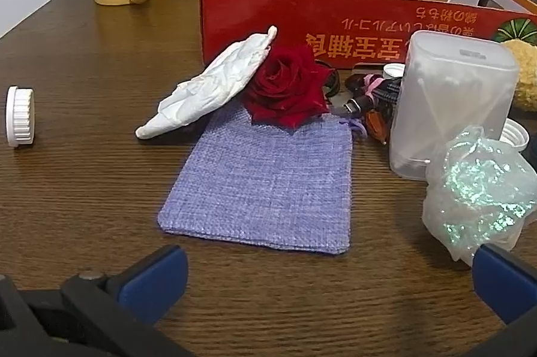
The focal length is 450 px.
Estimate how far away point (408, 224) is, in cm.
23.5
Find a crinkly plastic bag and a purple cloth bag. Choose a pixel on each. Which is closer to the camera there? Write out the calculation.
Crinkly plastic bag: at (485, 190), depth ≈ 18.8 cm
Purple cloth bag: at (255, 184), depth ≈ 24.8 cm
Comparison: 18.8 < 24.8
Answer: crinkly plastic bag
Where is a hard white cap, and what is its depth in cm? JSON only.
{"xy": [19, 119], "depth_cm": 23.6}
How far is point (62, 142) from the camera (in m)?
0.266
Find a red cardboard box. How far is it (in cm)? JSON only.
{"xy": [356, 8], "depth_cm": 35.7}
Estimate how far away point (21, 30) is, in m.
0.436
